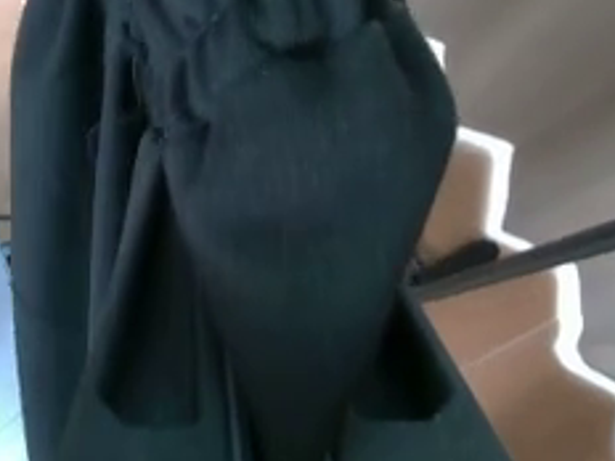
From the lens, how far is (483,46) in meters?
1.18

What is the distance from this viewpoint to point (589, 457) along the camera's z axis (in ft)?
4.34

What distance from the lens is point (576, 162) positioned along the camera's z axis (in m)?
1.12

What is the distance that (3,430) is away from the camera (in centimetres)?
92.1

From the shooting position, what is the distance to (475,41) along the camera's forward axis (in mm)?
1211

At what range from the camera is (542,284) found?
4.437ft
